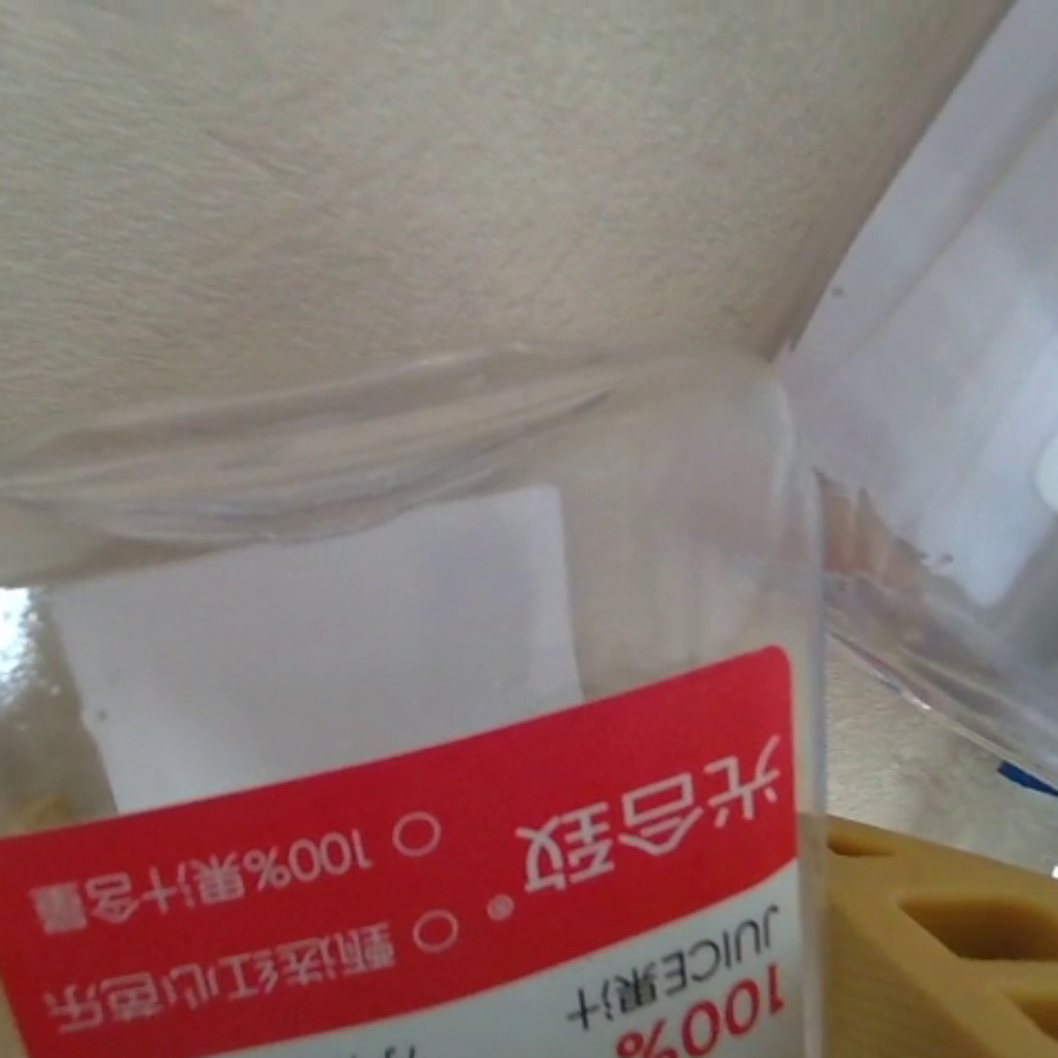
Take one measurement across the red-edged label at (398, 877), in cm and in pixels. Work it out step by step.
Actual size ≈ 5.4 cm
Edge pixels: (1, 976), (793, 780)
Size in the image = √((793 − 1)² + (976 − 780)²) = 816 px
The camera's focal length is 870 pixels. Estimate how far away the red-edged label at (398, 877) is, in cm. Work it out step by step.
Depth = focal length × actual size ÷ size in the image = 870 × 5.4 ÷ 816 = 5.8 cm
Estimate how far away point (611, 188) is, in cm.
9.4
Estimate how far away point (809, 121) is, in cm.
9.8
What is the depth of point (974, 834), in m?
0.130
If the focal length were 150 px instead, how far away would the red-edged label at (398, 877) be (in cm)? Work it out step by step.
Depth = focal length × actual size ÷ size in the image = 150 × 5.4 ÷ 816 = 1.0 cm
